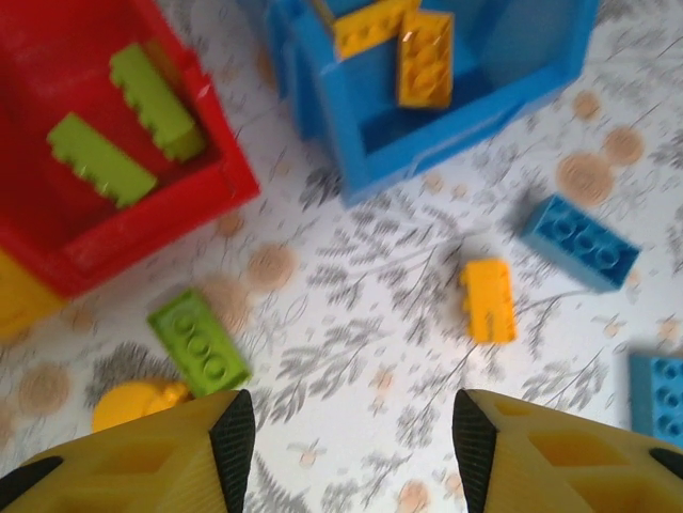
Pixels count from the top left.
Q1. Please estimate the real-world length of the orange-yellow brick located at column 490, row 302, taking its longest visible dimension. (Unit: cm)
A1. It's 4.8 cm long.

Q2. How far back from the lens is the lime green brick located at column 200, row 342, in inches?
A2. About 9.4 in.

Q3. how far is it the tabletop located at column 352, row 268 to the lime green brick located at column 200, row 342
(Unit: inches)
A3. Just about 4.0 in.

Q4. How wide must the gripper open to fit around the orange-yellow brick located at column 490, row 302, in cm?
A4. Just about 3.1 cm.

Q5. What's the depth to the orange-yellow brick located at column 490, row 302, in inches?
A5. Somewhere near 9.2 in.

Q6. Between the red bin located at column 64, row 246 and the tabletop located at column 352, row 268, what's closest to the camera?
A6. The red bin.

